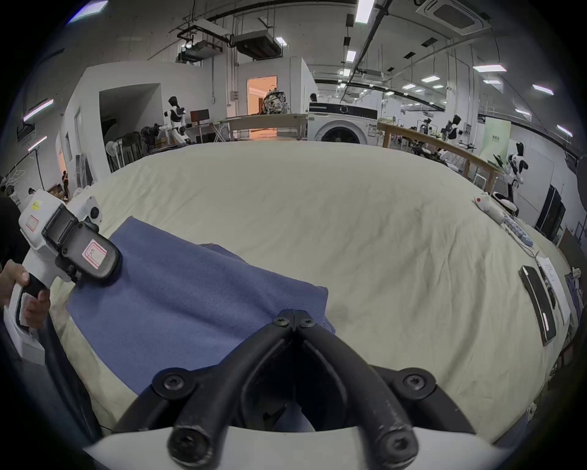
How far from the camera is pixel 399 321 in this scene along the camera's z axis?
120 mm

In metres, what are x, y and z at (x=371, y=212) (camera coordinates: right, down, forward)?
(0.123, -0.036, 0.255)

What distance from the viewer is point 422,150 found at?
4465mm

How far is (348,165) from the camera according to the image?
0.458m

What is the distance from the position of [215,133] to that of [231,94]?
170.1cm

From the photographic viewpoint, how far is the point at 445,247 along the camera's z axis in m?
0.185

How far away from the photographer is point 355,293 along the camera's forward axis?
0.487 ft

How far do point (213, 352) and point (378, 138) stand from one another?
1.759 metres

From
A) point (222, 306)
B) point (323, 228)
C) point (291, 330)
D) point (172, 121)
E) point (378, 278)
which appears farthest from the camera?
point (172, 121)

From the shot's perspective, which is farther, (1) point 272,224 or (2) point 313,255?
(1) point 272,224

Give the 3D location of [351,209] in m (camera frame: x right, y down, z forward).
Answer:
(0.090, -0.039, 0.258)

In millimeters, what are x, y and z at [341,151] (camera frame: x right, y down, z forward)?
(196, -343, 645)

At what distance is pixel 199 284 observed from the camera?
10.6 centimetres

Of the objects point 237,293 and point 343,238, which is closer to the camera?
point 237,293

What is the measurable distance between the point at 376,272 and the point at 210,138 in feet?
19.862

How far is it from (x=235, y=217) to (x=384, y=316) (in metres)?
0.222

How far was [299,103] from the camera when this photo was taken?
4.939 metres

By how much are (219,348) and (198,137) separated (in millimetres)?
6098

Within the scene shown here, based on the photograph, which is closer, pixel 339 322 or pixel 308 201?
pixel 339 322

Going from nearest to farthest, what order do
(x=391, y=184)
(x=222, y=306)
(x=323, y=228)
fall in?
(x=222, y=306)
(x=323, y=228)
(x=391, y=184)

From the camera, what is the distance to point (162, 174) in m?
0.437

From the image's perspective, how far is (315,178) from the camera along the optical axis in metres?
0.360
